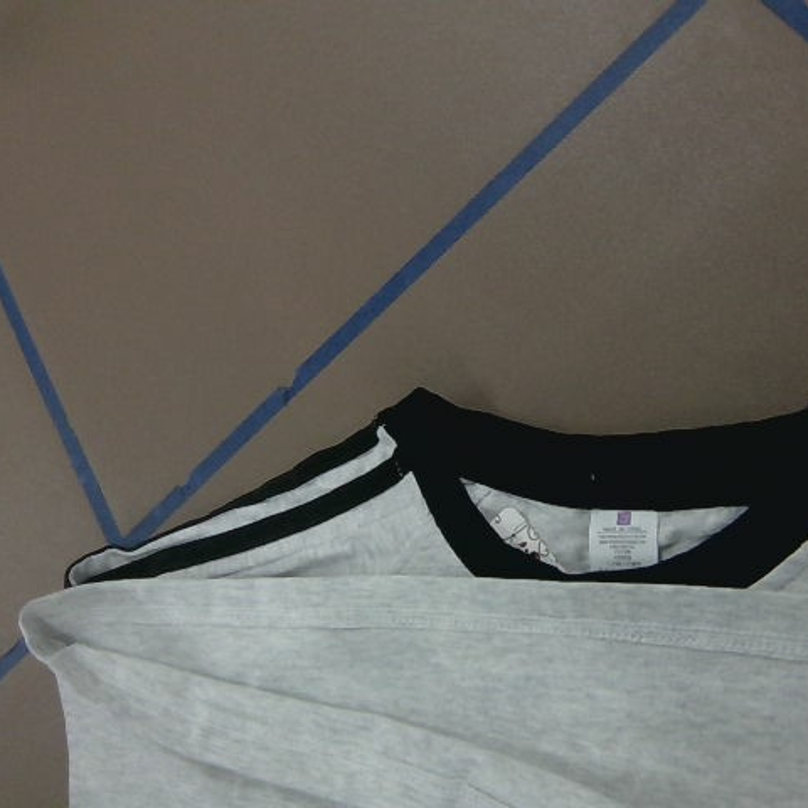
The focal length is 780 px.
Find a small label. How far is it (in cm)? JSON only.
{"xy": [621, 534], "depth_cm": 28.9}
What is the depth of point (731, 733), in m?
0.263
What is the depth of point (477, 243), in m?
0.338
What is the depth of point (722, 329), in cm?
28.8
